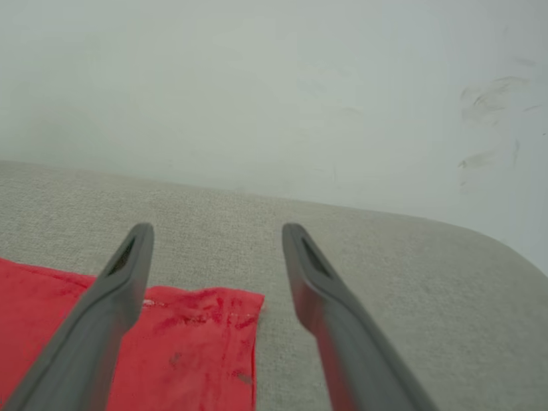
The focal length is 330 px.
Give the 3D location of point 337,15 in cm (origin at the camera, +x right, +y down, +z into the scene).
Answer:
(8.0, -24.9, 44.9)

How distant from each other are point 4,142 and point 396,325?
0.674m

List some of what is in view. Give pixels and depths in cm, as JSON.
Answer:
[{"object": "pale wall", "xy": [215, 78], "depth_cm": 48.0}]

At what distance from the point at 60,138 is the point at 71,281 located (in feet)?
1.436

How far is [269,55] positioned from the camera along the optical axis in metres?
0.469

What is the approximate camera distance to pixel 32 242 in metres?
0.220

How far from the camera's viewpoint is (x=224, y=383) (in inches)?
6.46

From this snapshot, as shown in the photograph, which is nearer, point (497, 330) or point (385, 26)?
point (497, 330)

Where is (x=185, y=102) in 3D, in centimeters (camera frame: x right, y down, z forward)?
(-13.8, -16.2, 49.4)

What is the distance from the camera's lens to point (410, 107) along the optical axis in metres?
0.506

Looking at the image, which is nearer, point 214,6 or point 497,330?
point 497,330

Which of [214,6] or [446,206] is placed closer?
[214,6]

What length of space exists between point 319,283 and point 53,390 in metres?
0.062

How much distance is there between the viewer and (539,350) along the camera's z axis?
0.798 feet

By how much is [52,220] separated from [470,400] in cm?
31.8

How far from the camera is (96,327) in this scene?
6.6cm

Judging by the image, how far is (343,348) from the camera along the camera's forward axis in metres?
0.069

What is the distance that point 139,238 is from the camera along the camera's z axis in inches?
3.64
